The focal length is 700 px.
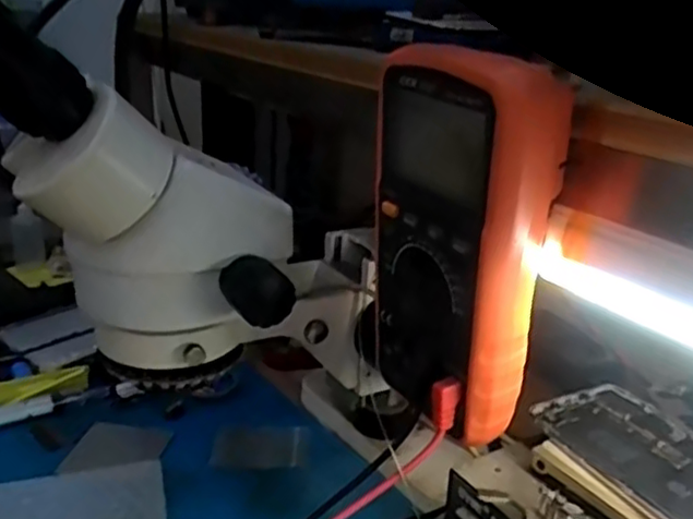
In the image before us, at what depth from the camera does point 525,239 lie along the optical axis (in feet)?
0.973

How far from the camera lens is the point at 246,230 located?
1.194 ft

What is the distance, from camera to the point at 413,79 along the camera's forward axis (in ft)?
1.017

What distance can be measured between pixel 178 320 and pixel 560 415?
225 mm

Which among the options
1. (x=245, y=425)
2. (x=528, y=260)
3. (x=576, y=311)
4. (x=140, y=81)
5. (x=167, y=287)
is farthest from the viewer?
(x=140, y=81)

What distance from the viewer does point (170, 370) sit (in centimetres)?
39.6

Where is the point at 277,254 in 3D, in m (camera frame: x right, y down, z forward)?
(-0.037, -0.003, 0.382)

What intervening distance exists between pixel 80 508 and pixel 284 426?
0.168m

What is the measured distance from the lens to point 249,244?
369mm

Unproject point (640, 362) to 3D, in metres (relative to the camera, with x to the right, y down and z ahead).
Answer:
(0.193, 0.068, 0.463)

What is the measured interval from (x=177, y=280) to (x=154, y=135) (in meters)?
0.075

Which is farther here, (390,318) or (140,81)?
(140,81)

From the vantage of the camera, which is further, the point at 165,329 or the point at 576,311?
the point at 576,311

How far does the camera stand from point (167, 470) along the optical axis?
501mm

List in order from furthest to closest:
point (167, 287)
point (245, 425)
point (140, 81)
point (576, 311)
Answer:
point (140, 81) > point (245, 425) > point (576, 311) > point (167, 287)

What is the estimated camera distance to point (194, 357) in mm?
390

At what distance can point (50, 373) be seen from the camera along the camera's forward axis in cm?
56.9

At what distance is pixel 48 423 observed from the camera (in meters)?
0.557

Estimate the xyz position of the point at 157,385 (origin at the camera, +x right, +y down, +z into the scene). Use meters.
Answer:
(-0.109, 0.072, 0.405)

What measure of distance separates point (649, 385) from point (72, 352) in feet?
1.478

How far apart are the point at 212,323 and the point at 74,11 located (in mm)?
534

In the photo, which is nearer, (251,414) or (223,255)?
(223,255)

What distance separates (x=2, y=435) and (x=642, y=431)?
1.482 feet
